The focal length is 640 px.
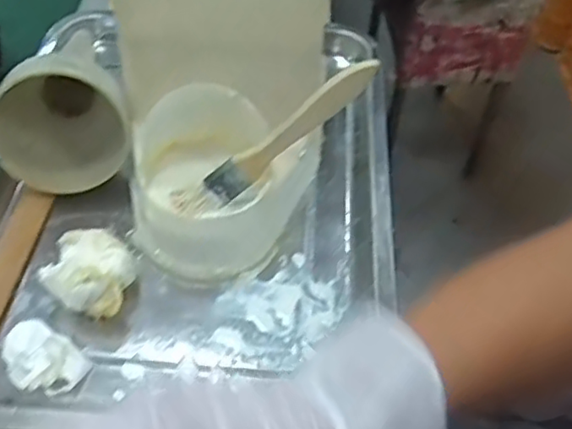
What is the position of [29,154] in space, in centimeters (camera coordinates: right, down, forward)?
(-18.3, -4.3, 45.3)

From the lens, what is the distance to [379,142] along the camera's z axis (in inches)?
19.50

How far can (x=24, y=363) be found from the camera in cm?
35.7

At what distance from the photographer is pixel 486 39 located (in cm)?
127.9

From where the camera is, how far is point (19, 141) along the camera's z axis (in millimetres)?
455

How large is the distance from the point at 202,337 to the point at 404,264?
113.2 centimetres

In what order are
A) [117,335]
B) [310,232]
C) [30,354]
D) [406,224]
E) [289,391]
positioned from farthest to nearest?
1. [406,224]
2. [310,232]
3. [117,335]
4. [30,354]
5. [289,391]

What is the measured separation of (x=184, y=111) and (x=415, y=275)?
114.9cm

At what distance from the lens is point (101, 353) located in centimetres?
38.7

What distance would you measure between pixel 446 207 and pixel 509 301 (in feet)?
3.73

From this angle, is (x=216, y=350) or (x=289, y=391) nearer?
(x=289, y=391)

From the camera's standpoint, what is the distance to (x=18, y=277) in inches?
16.46

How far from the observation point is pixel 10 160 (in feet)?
1.42

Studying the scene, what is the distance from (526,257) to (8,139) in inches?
13.57

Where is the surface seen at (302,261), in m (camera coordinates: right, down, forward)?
(0.011, 0.032, 0.435)

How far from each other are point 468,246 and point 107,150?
110.6 cm

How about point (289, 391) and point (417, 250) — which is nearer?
point (289, 391)

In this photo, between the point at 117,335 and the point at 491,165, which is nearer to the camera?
the point at 117,335

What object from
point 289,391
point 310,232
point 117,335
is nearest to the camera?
point 289,391

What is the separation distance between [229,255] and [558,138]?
1.33 metres

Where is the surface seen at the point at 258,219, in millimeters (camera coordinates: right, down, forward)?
(-17, 4, 411)

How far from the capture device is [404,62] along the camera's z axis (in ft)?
4.49

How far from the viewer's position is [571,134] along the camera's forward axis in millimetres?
1580
